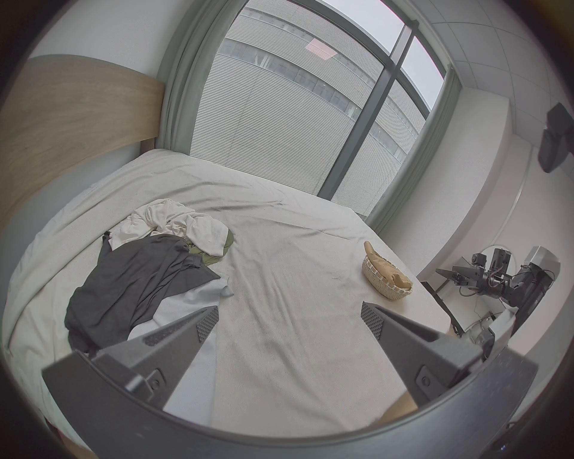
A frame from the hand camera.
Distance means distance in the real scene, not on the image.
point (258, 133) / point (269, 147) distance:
151 mm.
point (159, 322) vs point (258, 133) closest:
Point (159, 322).
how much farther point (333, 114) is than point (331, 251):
493 mm.
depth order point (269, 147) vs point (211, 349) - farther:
Point (269, 147).
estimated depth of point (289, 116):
1126 mm.
